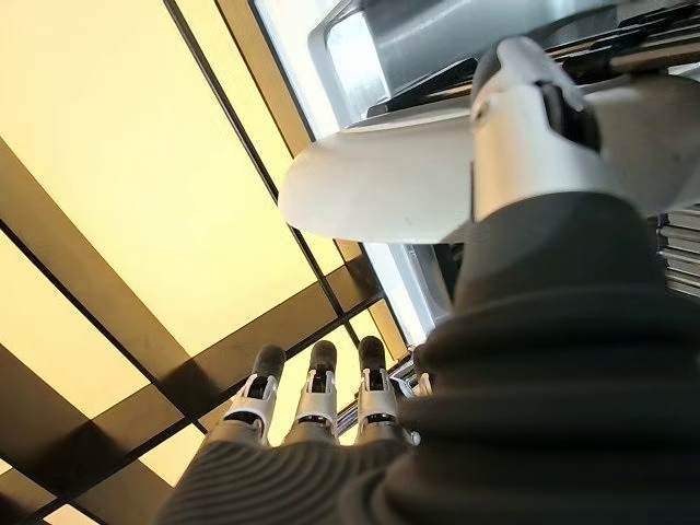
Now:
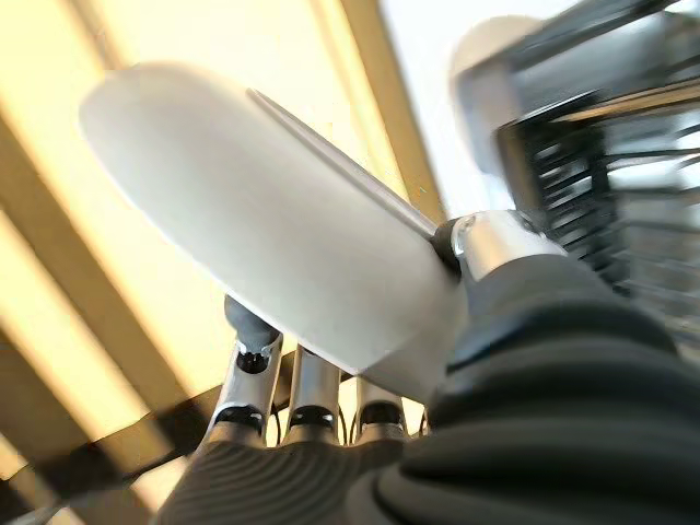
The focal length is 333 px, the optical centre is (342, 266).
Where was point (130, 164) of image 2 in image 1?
moved
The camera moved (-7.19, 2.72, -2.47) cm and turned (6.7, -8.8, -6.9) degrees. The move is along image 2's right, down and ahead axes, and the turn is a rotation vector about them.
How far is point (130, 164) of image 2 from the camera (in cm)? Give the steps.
Same point in image 1: it moved, so can't triangulate
Depth by eye ~ 7.6 cm
